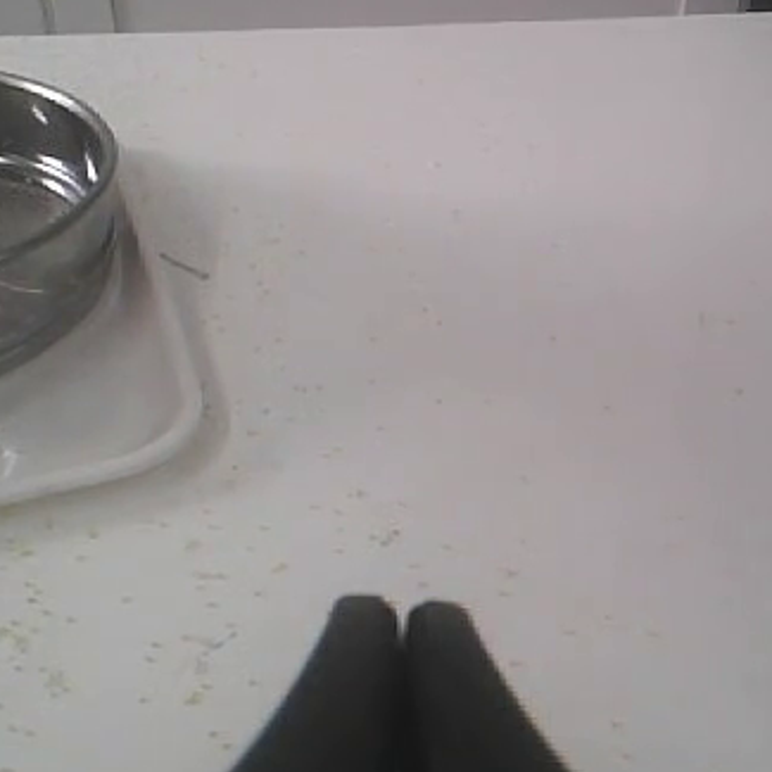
Along the viewing direction, how far away is the sieve at x=1, y=319? No need to be exact. Write numbers in words. Thirty-nine centimetres.
How far should the hand move laterally to line up with the sieve at x=1, y=319? No need to be exact. Write numbers in words. Thirteen centimetres to the left.
How far left or right of the fingertips is the tray at x=84, y=438? No need to be exact. Write numbers in words. Ten centimetres to the left.
How far ahead of your fingertips is the tray at x=84, y=438, counting only the way the gripper faces? No need to be exact. Write numbers in words. Twenty-six centimetres.
